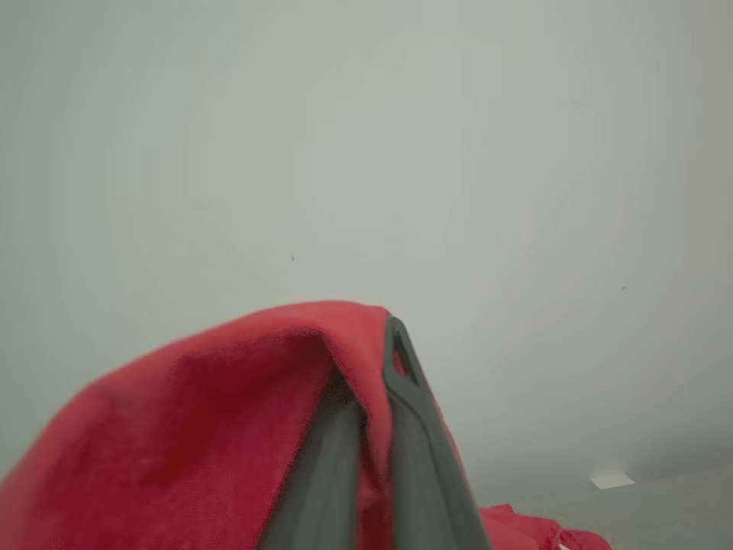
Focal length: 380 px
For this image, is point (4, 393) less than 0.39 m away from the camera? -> No.
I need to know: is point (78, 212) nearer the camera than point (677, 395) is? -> Yes.
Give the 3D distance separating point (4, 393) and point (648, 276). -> About 0.980 m.
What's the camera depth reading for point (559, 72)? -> About 0.519 m.
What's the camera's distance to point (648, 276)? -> About 0.582 m.
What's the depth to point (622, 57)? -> About 0.524 m.
